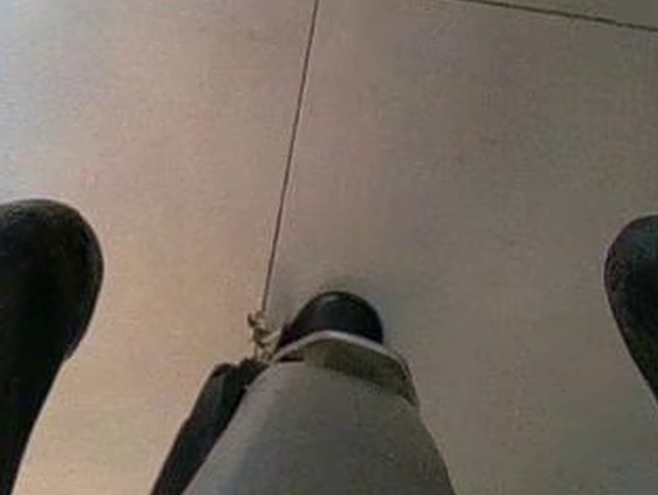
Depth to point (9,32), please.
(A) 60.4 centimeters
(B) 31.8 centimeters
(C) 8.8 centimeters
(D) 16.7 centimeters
(A)

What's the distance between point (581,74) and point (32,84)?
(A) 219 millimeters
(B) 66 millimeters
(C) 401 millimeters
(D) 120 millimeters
(C)

